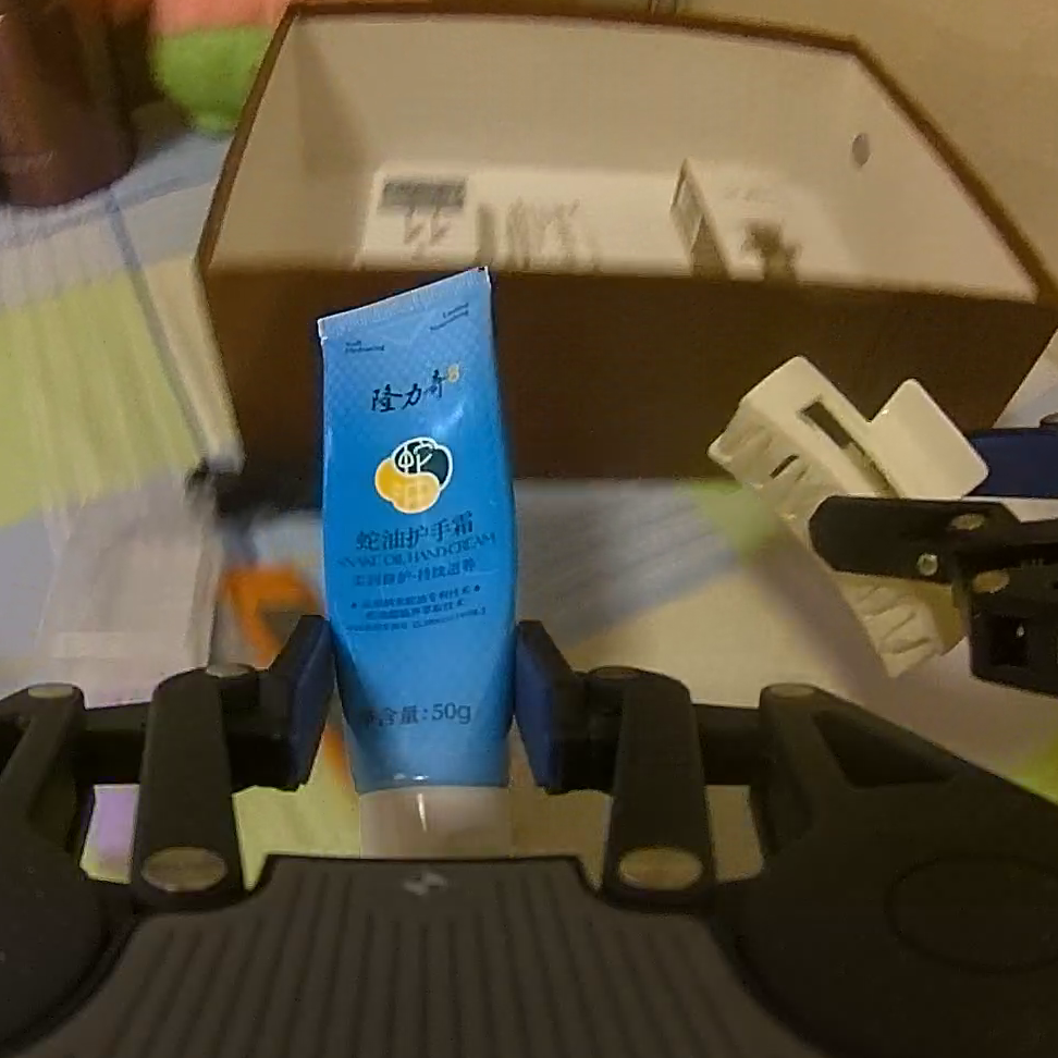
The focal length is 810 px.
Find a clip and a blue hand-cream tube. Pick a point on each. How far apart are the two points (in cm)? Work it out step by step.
Clip: at (828, 468), depth ≈ 18.1 cm
Blue hand-cream tube: at (415, 533), depth ≈ 15.8 cm
Difference across the image ≈ 10.1 cm
Depth difference = 18.1 - 15.8 = 2.3 cm
Straight-line distance = √(difference across the image² + depth difference²) = √(10.1² + 2.3²) = 10.4 cm
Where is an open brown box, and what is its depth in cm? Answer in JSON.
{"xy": [622, 370], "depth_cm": 28.2}
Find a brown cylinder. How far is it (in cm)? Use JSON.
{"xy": [34, 54], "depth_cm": 39.9}
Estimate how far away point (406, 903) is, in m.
0.057
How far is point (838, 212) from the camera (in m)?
0.452
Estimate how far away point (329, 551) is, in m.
0.161
